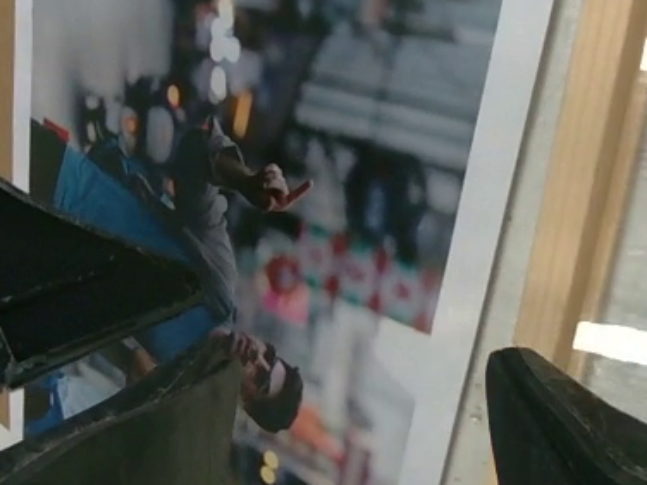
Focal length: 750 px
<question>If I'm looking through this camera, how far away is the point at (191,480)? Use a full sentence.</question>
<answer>In this image, the depth of the point at (191,480) is roughly 0.117 m.</answer>
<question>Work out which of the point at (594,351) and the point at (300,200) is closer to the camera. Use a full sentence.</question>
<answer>In this photo, of the point at (594,351) and the point at (300,200), the one closer to the camera is the point at (594,351).</answer>
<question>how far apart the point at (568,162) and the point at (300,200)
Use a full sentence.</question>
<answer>Taking depth into account, the point at (568,162) and the point at (300,200) are 0.114 m apart.</answer>
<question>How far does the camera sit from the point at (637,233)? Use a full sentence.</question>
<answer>In camera coordinates, the point at (637,233) has a depth of 0.224 m.</answer>
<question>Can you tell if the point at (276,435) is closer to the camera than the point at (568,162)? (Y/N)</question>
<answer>N</answer>
